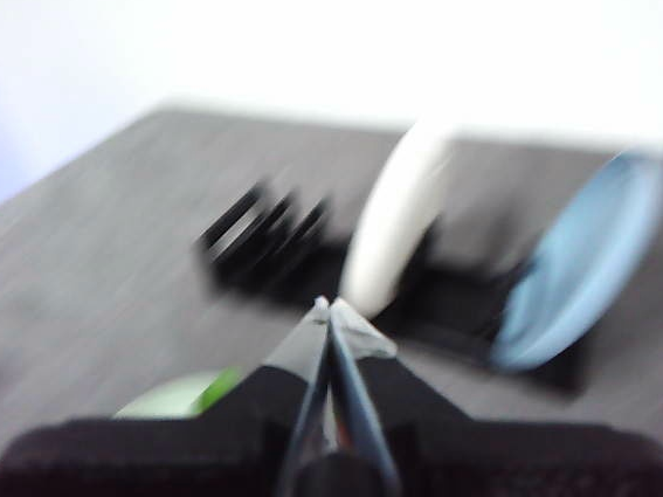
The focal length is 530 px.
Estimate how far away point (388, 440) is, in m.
0.072
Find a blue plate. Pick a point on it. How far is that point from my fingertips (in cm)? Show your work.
Where the fingertips would meet: pixel (330, 316), depth ~ 13.4 cm
Blue plate: pixel (632, 209), depth ~ 34.1 cm
Forward = object depth - fingertip depth = 34.1 - 13.4 = 20.7 cm
Right of the fingertips ~ 19.4 cm
Down from the fingertips ~ -2.9 cm
Distance = sqrt(forward**2 + right**2 + down**2) = sqrt(20.7**2 + 19.4**2 + (-2.9)**2) = 28.5 cm
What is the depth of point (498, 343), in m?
0.470
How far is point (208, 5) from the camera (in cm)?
90.7
